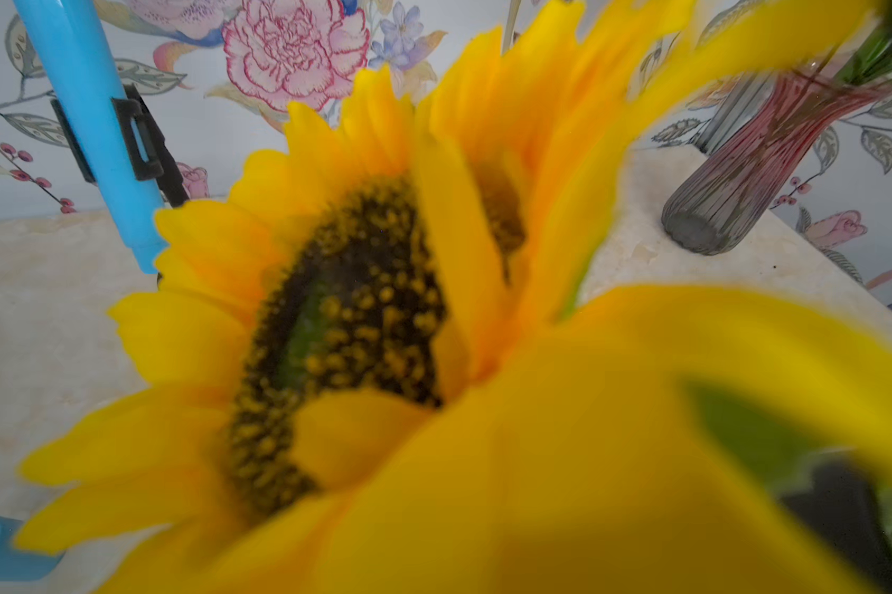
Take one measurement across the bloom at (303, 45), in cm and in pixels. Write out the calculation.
Real size: about 15.2 cm
Edges: (224, 48), (367, 44)
Apparent size = sqrt((367 - 224)^2 + (48 - 44)^2) = 143 px
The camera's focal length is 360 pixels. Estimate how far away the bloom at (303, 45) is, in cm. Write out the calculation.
Depth = focal length * real size / apparent size = 360 * 15.2 / 143 = 38.3 cm
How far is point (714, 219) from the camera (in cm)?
46.0
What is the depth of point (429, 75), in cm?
46.0
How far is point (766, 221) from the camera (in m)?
0.56
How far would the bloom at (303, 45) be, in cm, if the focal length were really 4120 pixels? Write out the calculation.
Depth = focal length * real size / apparent size = 4120 * 15.2 / 143 = 437.9 cm
